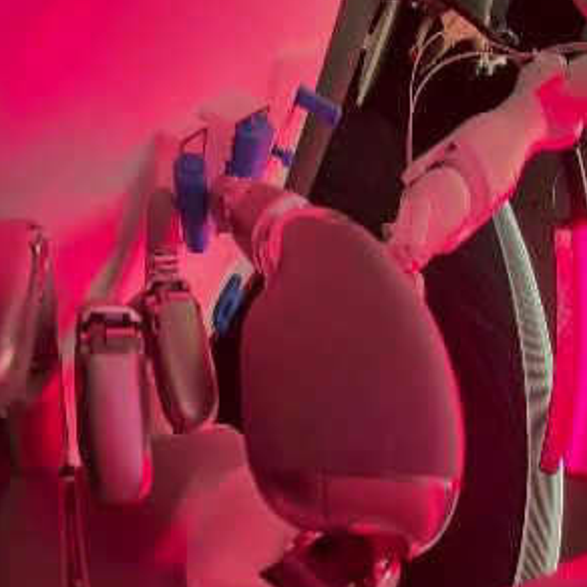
Looking through the camera, pixel (183, 123) is about 0.101 meters away.
For pixel (111, 93) versus pixel (246, 125), closer to the camera is pixel (111, 93).
The camera is separated from pixel (135, 226) by 0.110 meters.
The range from the camera to pixel (53, 21) is 0.034 meters.
From the lens, pixel (169, 53) is about 0.078 meters away.
The distance of pixel (169, 53) from pixel (183, 123) is about 0.027 meters.
The distance from pixel (65, 200) to pixel (246, 125) is 0.091 meters.
